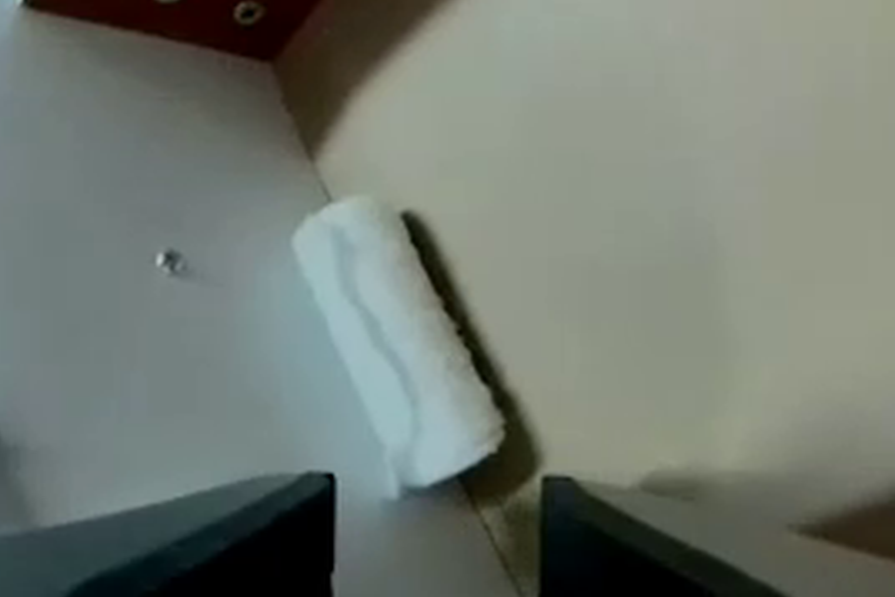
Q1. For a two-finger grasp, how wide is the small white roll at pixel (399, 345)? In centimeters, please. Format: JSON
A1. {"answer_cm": 3.2}

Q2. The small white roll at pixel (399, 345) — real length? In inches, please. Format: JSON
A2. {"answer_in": 3.2}

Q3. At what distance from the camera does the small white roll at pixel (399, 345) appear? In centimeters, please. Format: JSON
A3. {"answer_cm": 13.5}

